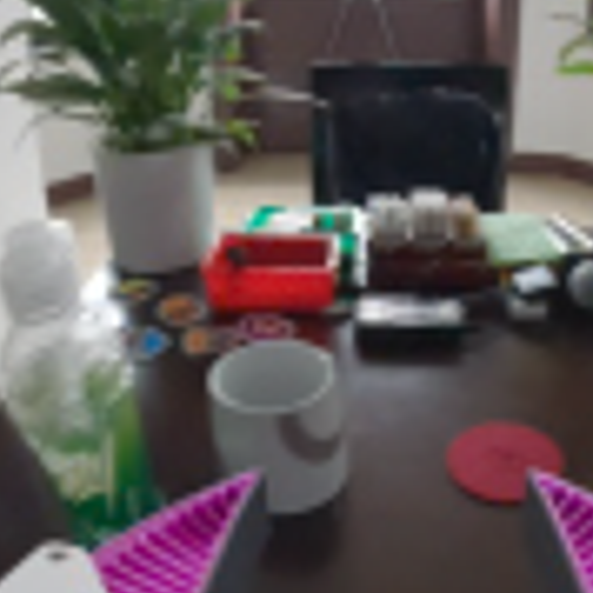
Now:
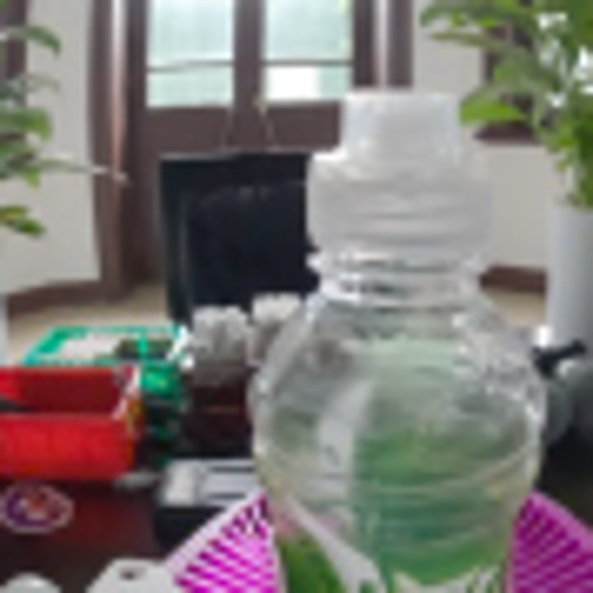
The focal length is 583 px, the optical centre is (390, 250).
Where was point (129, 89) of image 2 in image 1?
out of view
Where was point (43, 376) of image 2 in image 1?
[271, 241]
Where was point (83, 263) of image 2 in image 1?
hidden
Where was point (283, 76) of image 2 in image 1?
out of view
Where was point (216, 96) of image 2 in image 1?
out of view
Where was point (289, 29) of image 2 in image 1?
out of view
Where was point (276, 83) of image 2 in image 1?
out of view
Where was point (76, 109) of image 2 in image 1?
out of view
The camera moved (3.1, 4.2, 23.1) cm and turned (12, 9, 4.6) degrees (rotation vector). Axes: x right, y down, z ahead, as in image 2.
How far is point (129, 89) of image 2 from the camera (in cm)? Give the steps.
Same point in image 1: out of view, so can't triangulate
Depth by eye: about 331.4 cm
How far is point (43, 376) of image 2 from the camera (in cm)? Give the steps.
Same point in image 1: (271, 241)
Lens distortion: too large to triangulate
Depth by eye: about 40.1 cm
